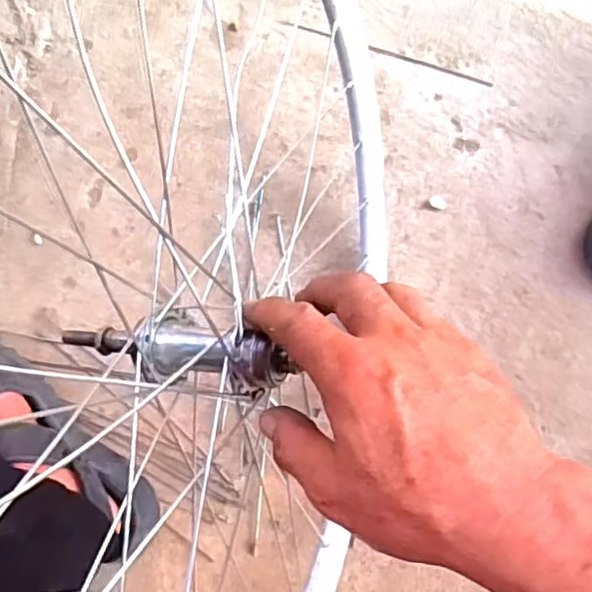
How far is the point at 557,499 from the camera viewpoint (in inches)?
8.74

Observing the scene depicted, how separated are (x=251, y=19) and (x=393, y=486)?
1.846 ft

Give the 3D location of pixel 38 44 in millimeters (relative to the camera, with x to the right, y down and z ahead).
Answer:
(-285, -278, 706)

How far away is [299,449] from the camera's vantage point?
11.03 inches

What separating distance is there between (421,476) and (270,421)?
93 millimetres

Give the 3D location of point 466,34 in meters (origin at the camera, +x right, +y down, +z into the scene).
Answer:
(0.170, -0.261, 0.637)

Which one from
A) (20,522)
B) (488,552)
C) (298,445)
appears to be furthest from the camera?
(20,522)

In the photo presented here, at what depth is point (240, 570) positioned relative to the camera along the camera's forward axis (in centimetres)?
64.2

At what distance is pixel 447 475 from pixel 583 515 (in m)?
0.046

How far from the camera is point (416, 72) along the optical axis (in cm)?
63.6

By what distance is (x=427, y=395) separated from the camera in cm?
24.9

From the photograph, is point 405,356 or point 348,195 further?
point 348,195

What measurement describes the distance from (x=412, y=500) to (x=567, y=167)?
0.477 metres

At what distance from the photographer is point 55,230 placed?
0.691 metres

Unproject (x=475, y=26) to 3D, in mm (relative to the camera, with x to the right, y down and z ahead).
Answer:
(179, -268, 636)

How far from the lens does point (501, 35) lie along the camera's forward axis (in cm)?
63.2

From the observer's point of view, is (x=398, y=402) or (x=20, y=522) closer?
(x=398, y=402)

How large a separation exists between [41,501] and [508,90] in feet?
1.890

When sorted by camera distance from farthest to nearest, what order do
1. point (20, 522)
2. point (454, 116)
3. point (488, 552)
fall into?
point (454, 116) > point (20, 522) > point (488, 552)

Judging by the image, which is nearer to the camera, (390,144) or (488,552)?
(488,552)

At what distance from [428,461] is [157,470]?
46.8cm

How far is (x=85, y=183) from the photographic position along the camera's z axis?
2.234ft

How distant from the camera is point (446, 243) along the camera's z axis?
62.0 centimetres
